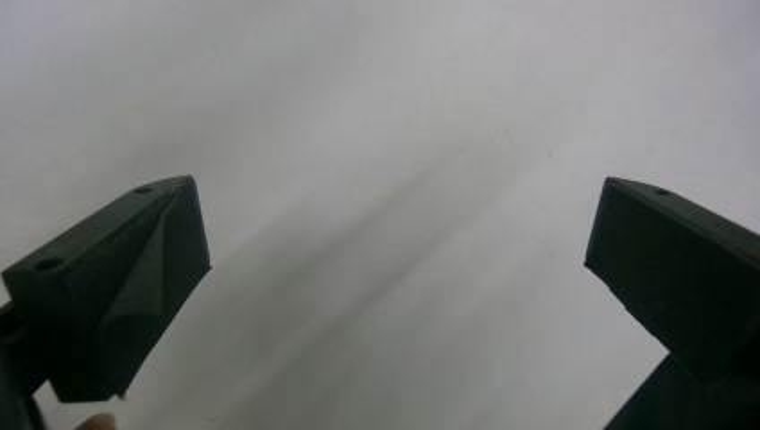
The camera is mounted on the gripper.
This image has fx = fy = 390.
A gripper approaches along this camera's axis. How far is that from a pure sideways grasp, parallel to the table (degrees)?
About 77°.
